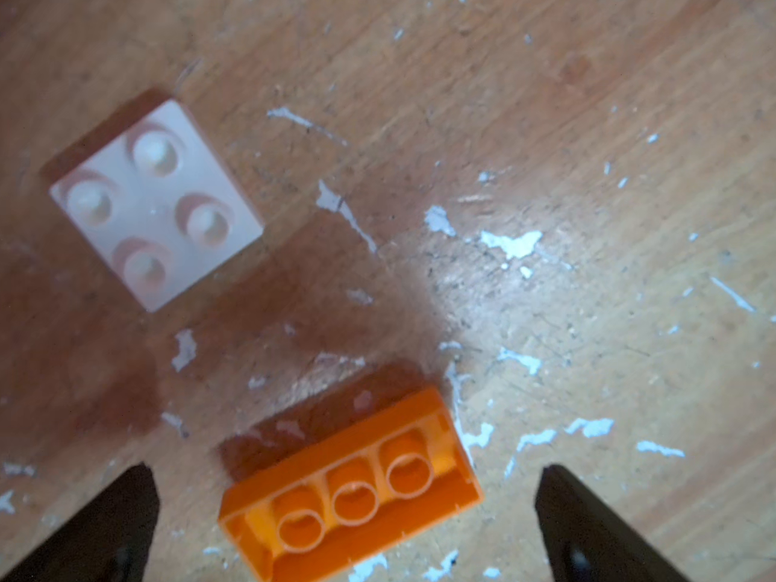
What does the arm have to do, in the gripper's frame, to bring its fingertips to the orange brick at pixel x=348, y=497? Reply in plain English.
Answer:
1 mm to the right, 16 mm down and 8 mm forward from the fingertips.
